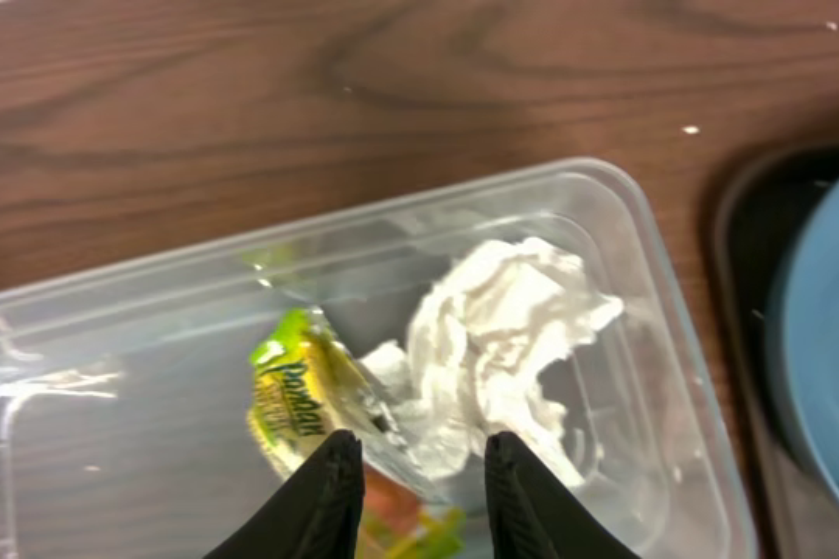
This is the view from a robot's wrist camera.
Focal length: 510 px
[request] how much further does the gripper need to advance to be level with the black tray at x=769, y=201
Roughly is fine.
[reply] About 17 cm.
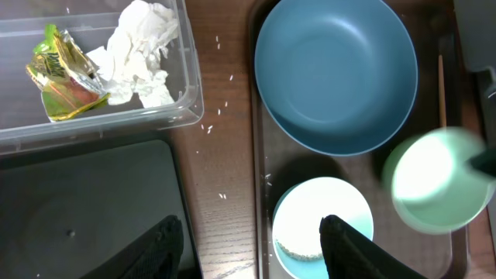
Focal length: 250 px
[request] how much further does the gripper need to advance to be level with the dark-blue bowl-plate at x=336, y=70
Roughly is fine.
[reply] About 27 cm.
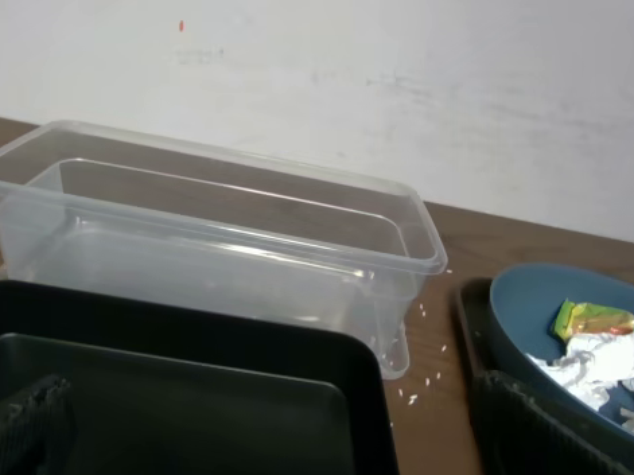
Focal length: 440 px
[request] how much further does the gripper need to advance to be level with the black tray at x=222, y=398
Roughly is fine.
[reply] About 14 cm.
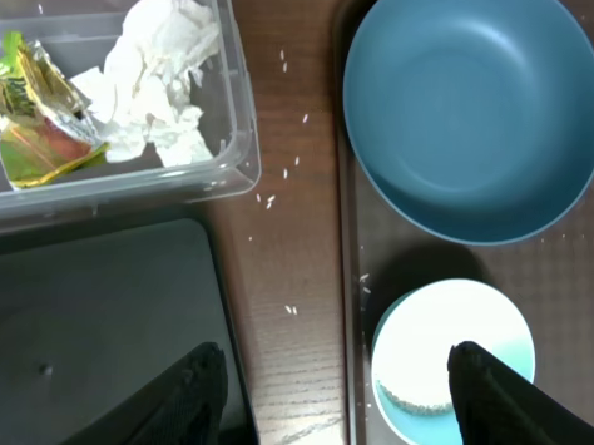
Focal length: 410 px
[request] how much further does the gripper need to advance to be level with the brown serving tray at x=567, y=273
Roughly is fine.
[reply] About 22 cm.
